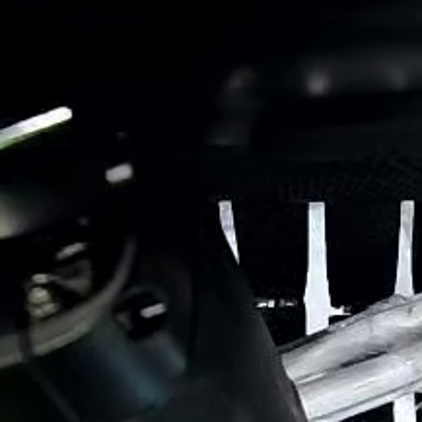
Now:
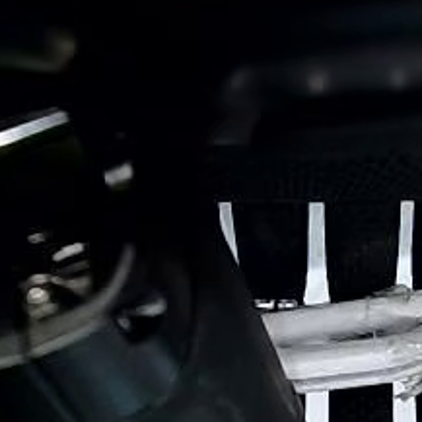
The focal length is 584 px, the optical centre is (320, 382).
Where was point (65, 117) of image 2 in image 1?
on the gripper
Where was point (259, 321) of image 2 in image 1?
on the gripper
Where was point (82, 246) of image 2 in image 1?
on the gripper
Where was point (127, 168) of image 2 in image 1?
on the gripper
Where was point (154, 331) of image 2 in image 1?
on the gripper
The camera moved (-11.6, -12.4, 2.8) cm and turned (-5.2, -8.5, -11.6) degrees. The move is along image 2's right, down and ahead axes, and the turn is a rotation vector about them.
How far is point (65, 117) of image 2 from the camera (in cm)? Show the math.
Same point in image 1: it moves with the camera, so can't triangulate
Depth by eye ≈ 5.0 cm
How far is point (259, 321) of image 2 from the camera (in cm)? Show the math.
Same point in image 1: it moves with the camera, so can't triangulate
Depth by eye ≈ 7.2 cm
